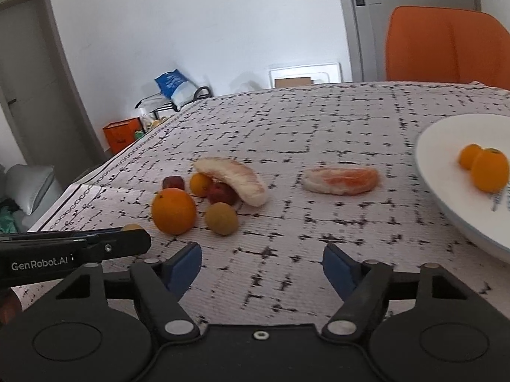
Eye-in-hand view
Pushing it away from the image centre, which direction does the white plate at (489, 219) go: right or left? right
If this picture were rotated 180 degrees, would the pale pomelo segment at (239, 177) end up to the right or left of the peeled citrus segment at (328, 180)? right
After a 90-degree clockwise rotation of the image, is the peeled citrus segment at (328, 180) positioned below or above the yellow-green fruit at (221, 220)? below
